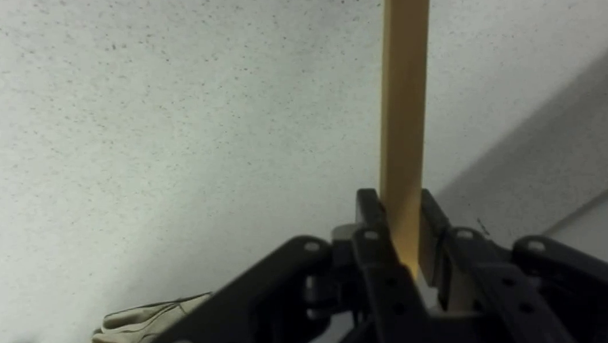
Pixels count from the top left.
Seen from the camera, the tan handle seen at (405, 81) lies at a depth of 137 millimetres.
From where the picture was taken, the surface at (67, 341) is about 559 millimetres away.
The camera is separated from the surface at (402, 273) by 101 millimetres.
